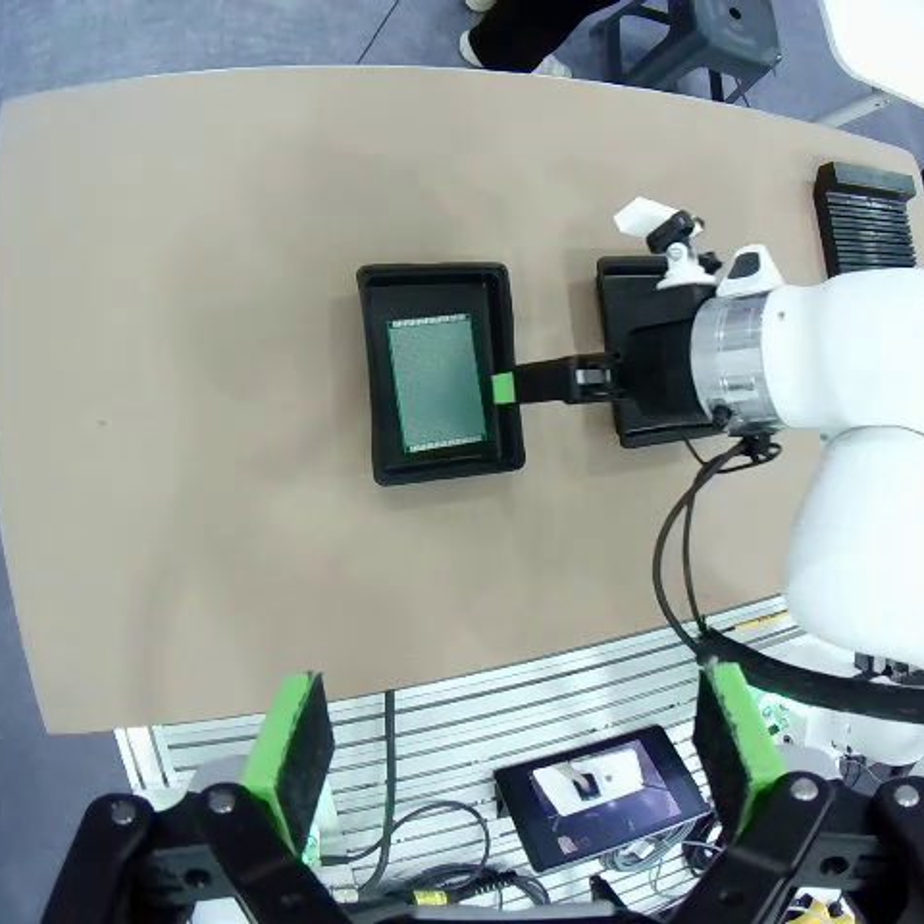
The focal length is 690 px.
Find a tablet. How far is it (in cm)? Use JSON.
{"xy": [599, 790], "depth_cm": 80.0}
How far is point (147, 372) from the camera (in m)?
0.534
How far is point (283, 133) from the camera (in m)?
0.561
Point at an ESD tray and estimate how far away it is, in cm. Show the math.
Pixel: (380, 384)
Edge pixels: (431, 264), (450, 479)
Span in pixels = sqrt((450 - 431)**2 + (479 - 264)**2) = 216 px
True span ~ 19.1 cm
Depth = focal length * true span / span in pixels = 690 * 19.1 / 216 = 61.0 cm
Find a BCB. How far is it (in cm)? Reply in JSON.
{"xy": [436, 380], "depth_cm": 62.6}
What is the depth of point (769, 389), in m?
0.373
